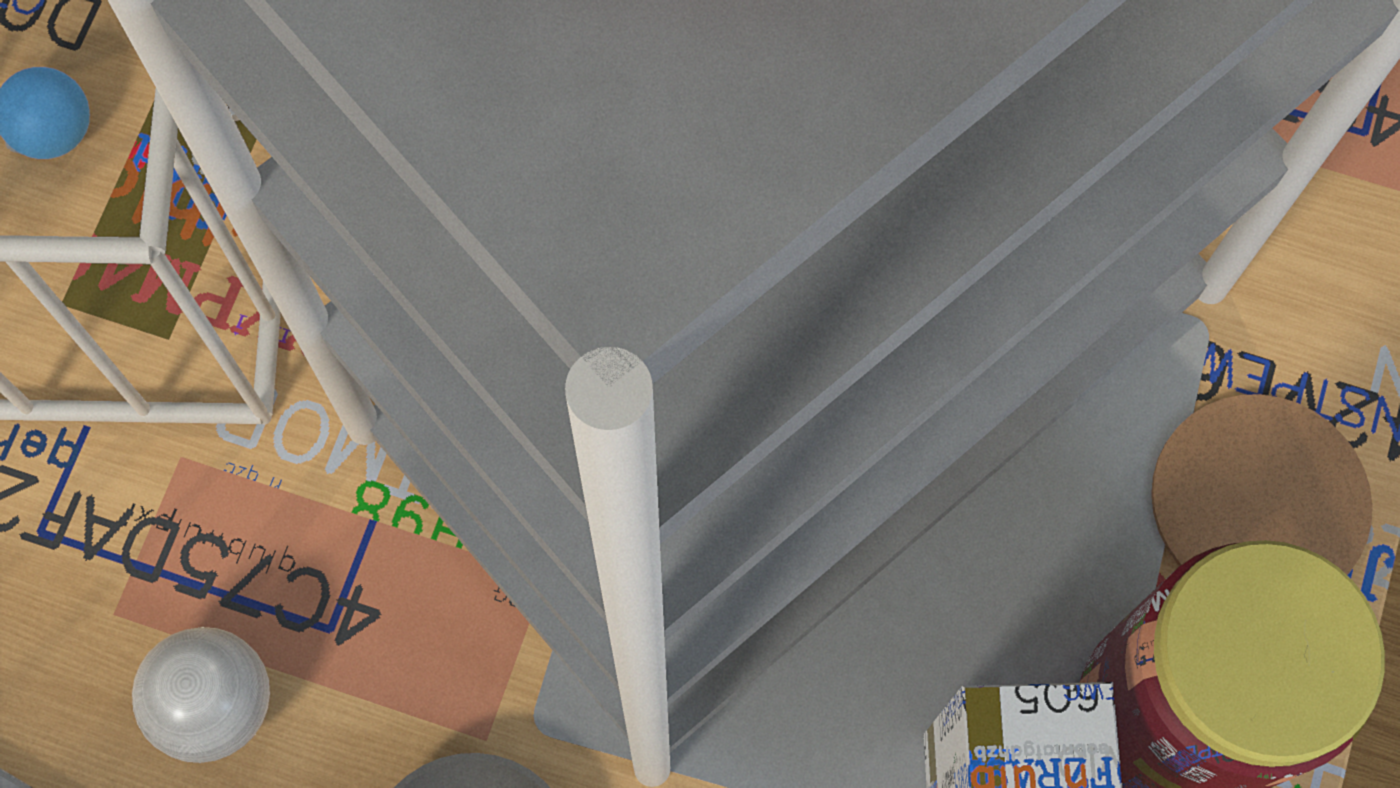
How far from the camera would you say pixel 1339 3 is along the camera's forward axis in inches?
26.78

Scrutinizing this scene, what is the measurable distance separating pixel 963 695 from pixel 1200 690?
0.284 feet

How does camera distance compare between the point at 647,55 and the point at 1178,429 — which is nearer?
the point at 647,55

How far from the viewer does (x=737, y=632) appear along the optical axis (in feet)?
2.446

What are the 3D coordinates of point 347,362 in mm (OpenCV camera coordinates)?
(-135, -12, 776)

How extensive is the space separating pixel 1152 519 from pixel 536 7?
1.936ft

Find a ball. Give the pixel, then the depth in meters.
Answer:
(200,694), 0.829 meters

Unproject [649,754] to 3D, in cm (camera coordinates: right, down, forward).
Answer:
(-1.9, 13.8, 77.4)

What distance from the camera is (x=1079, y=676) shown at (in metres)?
0.889

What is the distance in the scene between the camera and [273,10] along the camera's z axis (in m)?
0.386

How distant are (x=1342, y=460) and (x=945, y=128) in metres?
0.589

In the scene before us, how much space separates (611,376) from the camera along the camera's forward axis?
14.31 inches

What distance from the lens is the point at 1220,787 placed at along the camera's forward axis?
2.552 feet

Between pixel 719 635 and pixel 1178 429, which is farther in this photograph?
pixel 1178 429

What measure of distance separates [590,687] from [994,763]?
198 millimetres

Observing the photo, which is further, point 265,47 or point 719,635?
point 719,635

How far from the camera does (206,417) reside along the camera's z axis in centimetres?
91.3

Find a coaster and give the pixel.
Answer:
(1261, 482)

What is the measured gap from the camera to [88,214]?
953mm
